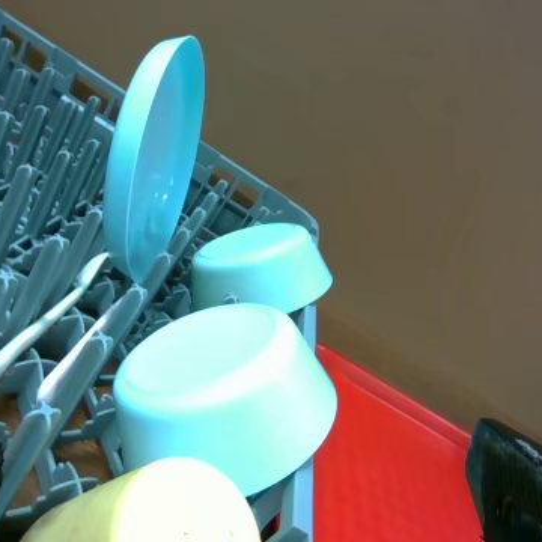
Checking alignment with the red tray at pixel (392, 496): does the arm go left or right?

right

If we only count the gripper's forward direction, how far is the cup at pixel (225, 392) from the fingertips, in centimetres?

9.8

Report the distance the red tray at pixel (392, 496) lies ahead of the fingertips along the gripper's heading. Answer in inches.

8.1

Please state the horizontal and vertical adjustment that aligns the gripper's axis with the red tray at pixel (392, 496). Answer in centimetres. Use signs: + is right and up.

13.0, -26.8

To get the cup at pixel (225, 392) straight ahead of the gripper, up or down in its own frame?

down

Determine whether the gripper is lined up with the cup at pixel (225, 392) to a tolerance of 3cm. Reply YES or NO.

NO

